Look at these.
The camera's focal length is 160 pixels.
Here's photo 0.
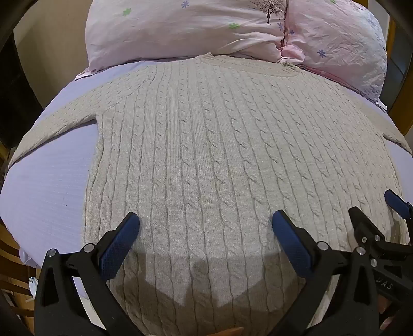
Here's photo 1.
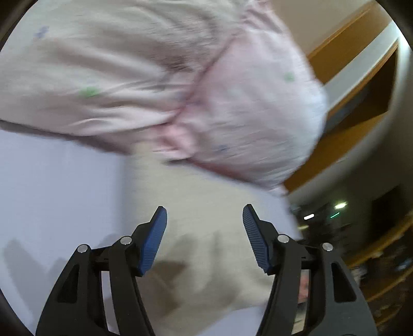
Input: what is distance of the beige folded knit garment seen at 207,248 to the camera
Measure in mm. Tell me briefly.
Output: Estimated at 212 mm.
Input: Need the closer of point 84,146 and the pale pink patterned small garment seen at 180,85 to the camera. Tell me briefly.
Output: Should be point 84,146.
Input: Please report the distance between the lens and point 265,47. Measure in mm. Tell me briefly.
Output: Close to 225 mm.
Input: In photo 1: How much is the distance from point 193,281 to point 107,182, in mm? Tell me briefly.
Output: approx 166 mm
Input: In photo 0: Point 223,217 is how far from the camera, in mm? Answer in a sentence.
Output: That's 115 mm.
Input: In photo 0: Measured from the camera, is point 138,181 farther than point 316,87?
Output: No
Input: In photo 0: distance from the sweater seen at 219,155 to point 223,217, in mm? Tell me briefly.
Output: Close to 56 mm.
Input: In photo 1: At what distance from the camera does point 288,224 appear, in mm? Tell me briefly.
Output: 453 mm or so.
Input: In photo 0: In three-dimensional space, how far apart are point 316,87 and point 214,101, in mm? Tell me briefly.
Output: Around 222 mm.
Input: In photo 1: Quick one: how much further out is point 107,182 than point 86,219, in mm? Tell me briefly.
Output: Something like 40 mm.
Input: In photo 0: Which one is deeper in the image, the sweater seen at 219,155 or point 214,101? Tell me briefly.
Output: Point 214,101, by depth.
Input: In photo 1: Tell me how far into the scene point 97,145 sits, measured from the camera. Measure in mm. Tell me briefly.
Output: About 183 mm from the camera.
